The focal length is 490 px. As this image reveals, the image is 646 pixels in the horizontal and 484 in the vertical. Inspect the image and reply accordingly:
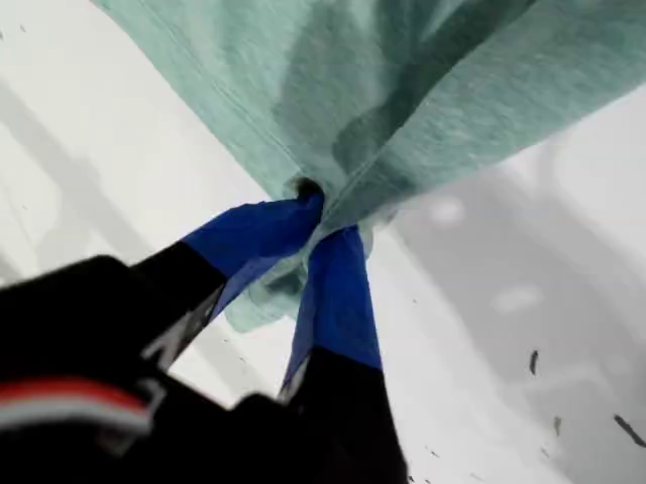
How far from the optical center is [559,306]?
7.56 inches

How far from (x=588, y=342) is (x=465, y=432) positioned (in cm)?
8.0

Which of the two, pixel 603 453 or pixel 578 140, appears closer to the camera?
pixel 578 140

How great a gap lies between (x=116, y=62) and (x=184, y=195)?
0.069 meters

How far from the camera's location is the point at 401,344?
0.234 meters

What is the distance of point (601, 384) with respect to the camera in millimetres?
200

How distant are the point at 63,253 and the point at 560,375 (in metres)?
0.315

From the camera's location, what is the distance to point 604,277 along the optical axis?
18.0 centimetres

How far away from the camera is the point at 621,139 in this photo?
0.515ft

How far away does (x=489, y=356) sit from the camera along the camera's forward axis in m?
0.217

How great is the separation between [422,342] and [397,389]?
36 mm

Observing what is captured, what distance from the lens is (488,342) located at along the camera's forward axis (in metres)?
0.213

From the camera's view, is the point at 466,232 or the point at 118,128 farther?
the point at 118,128

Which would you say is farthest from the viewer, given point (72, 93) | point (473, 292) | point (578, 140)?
point (72, 93)

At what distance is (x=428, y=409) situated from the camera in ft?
0.808

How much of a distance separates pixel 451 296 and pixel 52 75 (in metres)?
0.231

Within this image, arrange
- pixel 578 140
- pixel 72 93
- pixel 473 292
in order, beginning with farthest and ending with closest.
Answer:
1. pixel 72 93
2. pixel 473 292
3. pixel 578 140

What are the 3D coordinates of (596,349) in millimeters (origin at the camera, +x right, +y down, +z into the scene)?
(107, 41, 194)

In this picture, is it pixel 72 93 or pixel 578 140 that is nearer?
pixel 578 140

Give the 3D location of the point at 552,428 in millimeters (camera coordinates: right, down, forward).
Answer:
(103, 81, 220)

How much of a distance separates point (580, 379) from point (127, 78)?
24.1 cm

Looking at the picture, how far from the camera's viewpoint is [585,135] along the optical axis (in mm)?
161

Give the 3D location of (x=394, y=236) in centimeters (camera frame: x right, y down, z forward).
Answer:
(3.1, -0.3, 20.8)
